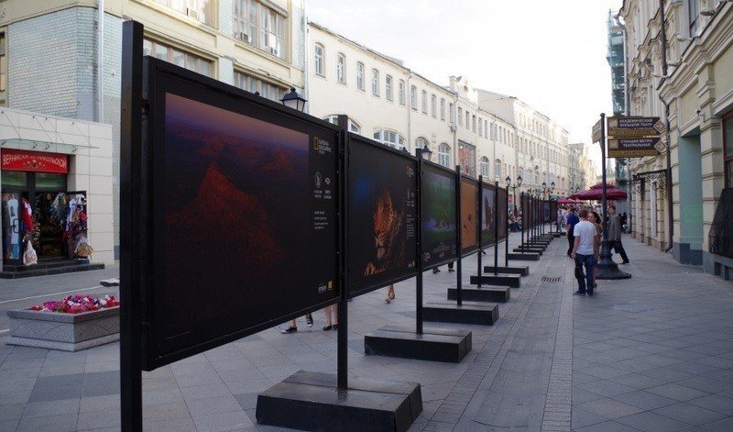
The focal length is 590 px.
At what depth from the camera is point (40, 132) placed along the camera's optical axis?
1747 cm

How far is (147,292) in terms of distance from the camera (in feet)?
8.13

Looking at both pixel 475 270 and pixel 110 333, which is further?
pixel 475 270

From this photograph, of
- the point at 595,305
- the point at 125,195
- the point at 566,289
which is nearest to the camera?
the point at 125,195

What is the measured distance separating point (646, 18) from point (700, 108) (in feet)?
40.0

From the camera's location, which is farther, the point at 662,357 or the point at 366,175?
the point at 662,357

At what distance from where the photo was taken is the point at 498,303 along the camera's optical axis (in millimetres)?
10555

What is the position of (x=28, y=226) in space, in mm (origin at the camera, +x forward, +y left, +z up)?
(16828, 9692, -289)

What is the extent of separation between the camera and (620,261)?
19734 millimetres

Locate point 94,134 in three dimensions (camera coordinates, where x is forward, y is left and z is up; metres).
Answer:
(18.94, 8.78, 2.63)

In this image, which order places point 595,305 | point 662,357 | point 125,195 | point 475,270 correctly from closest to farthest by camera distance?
point 125,195
point 662,357
point 595,305
point 475,270

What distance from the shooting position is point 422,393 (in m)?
5.33

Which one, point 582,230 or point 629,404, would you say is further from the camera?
point 582,230

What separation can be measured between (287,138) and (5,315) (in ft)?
28.4

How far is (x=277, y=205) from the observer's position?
3539mm

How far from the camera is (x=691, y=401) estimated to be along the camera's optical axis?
5.00 m

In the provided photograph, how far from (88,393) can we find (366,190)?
3.17 metres

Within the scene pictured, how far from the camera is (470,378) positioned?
5812 mm

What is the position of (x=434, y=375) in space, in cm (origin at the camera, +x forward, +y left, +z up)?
(589, -69, -160)

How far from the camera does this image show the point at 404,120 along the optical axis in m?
40.7

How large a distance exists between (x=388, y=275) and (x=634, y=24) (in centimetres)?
2963

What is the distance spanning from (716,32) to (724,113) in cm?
188

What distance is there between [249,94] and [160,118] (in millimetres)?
717
